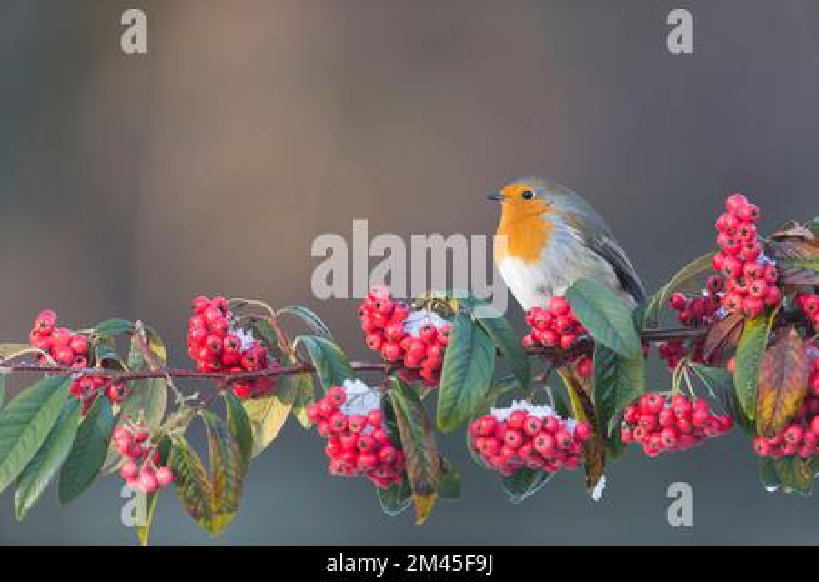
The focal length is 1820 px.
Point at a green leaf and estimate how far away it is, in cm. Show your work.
Location: (417, 448)
Edge pixels: (403, 382), (428, 515)
Size in pixels = √((428 − 403)² + (515 − 382)²) = 135 px
Real size ≈ 6.7 cm
Distance = focal length × real size / size in pixels = 1820 × 6.7 / 135 = 90.3 cm
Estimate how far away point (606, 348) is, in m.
0.902
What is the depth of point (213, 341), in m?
0.931
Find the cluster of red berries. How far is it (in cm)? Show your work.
Location: (528, 439)
Edge pixels: (470, 437), (585, 441)
Size in pixels = √((585 − 470)² + (441 − 437)²) = 115 px
Real size ≈ 5.8 cm
Distance = focal length × real size / size in pixels = 1820 × 5.8 / 115 = 91.8 cm
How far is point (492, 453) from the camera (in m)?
0.933
